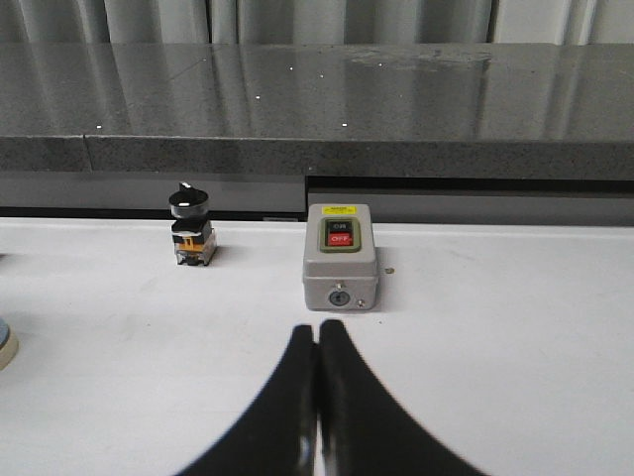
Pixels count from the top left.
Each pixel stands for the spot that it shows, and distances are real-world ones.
How far is it from the spot at (257, 44) over to the spot at (336, 322)? -> 1046 millimeters
Who's farther from the camera here, the spot at (398, 286) or the spot at (282, 239)? -> the spot at (282, 239)
At what distance from the camera does the spot at (29, 189) appear? -> 542 millimeters
How far from the camera would you say the spot at (370, 165) is? -> 485 millimeters
In this image, is the spot at (336, 322) over 190 millimeters away from the camera? -> no
Less than 560 millimeters between the lens and the spot at (337, 29)? -> no
